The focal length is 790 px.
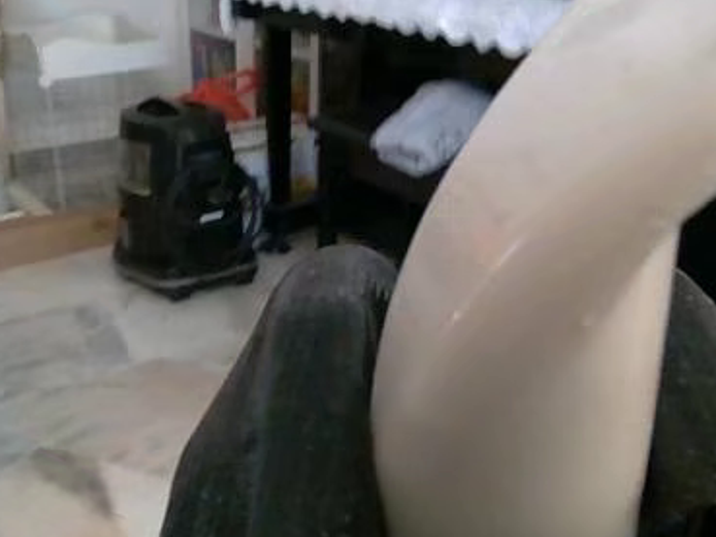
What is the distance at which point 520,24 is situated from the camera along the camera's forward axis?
47.80 inches

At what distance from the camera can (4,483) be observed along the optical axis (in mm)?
1219

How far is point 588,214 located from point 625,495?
1.08 inches

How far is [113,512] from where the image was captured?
46.10 inches

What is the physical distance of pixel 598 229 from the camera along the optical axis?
75mm

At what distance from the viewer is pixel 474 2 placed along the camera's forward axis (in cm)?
127.0

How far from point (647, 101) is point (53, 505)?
4.156 ft

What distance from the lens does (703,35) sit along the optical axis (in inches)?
2.82

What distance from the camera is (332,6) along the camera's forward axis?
1.509m

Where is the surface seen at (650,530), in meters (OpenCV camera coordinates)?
(0.023, 0.021, 0.060)

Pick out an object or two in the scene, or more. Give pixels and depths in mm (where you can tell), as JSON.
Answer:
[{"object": "black canister vacuum cleaner", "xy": [189, 214]}, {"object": "folded pale cloth", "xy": [431, 125], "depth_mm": 1333}, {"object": "dark table", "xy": [278, 101]}]

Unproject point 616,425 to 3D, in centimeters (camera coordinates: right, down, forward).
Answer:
(2.0, 1.2, 6.0)

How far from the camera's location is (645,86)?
2.91 inches
